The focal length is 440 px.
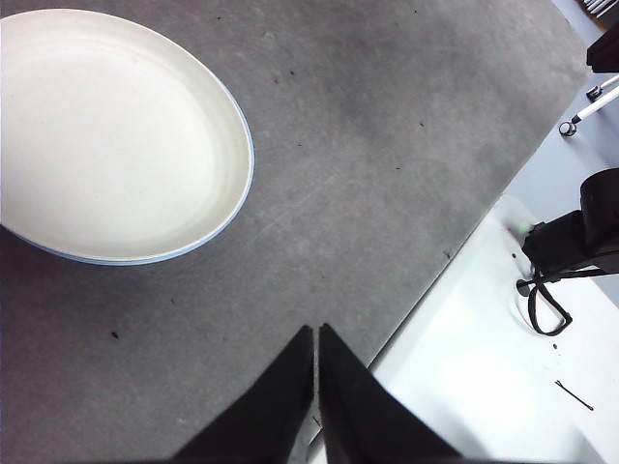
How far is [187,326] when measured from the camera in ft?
1.048

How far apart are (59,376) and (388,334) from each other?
0.254 m

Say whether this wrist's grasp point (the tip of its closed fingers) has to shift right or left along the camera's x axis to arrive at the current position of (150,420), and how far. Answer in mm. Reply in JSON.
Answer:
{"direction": "left", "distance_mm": 110}

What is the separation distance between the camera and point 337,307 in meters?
0.382

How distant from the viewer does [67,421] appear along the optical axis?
0.878 ft

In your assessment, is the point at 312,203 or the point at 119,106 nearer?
the point at 119,106

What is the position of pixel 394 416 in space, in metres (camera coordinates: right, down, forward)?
(0.013, 0.032, 0.077)

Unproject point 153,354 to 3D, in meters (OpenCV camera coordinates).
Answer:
(-0.112, 0.084, 0.303)

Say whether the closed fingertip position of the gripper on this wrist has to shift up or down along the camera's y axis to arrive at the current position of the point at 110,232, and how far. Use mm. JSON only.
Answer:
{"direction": "up", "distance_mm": 30}

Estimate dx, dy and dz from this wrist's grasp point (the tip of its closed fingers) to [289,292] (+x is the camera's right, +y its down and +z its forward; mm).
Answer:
(-24, 20, 243)

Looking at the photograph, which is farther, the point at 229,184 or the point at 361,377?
the point at 229,184

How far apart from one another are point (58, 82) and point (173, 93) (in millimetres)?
84

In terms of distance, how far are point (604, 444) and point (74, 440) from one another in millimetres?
501

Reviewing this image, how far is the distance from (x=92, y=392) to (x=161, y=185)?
14.8 centimetres

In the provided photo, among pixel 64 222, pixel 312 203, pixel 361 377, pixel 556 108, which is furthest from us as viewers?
pixel 556 108

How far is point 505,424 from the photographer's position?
16.31 inches

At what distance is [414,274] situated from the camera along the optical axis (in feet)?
1.423

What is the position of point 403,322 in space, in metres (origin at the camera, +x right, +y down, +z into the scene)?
(0.081, 0.084, 0.409)

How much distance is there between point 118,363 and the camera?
11.45 inches

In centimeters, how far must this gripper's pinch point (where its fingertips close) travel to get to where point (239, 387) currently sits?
22.2

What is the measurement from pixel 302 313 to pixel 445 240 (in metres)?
0.192

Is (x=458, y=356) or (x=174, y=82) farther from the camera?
(x=458, y=356)

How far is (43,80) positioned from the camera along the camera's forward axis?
30.5cm

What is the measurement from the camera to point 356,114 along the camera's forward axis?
477mm

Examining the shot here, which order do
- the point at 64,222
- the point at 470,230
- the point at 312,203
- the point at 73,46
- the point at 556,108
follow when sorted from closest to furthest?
the point at 64,222 → the point at 73,46 → the point at 312,203 → the point at 470,230 → the point at 556,108

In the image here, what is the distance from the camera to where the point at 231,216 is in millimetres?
306

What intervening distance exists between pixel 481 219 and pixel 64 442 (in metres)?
0.441
